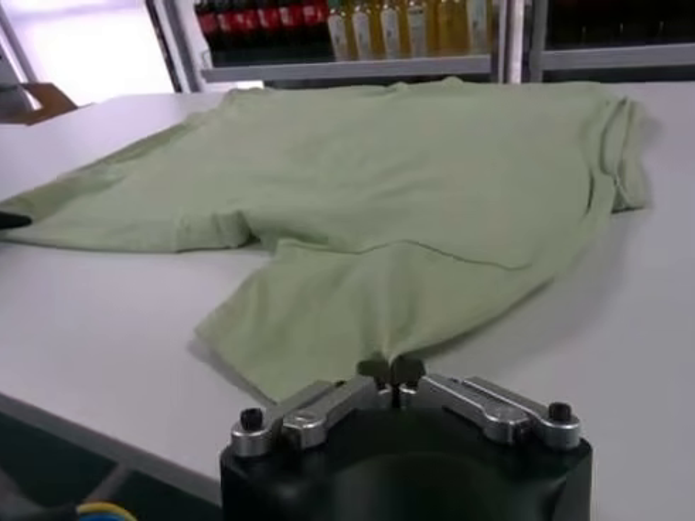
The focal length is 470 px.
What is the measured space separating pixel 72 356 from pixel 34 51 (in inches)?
123.60

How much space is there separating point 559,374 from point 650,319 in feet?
0.22

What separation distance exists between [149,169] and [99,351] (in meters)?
0.30

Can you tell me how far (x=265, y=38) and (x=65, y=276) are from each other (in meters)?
1.14

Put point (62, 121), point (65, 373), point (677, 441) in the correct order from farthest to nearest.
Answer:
point (62, 121) → point (65, 373) → point (677, 441)

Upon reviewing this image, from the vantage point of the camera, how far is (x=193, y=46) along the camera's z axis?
148.6 cm

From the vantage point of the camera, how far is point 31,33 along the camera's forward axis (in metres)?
2.66

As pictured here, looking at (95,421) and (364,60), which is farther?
(364,60)

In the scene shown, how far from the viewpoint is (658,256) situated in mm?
282

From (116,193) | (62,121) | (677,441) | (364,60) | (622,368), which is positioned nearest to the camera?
(677,441)

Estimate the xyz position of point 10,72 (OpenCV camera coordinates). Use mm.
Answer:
(-1956, -1092, 2868)

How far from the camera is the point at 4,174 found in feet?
2.06

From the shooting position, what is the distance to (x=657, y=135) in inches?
16.64

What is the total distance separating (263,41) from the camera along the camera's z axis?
1342 millimetres

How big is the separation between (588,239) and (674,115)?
0.27m

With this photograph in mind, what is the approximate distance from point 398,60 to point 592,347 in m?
1.07

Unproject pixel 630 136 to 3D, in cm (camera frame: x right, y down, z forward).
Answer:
(25.6, -11.2, 40.6)

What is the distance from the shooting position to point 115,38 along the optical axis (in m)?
2.43

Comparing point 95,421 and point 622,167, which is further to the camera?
point 622,167

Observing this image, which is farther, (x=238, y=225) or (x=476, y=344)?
(x=238, y=225)

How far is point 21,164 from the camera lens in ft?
2.14

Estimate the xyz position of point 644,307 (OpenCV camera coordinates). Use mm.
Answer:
(165, 26, 248)

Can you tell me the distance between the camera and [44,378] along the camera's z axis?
27.9 centimetres
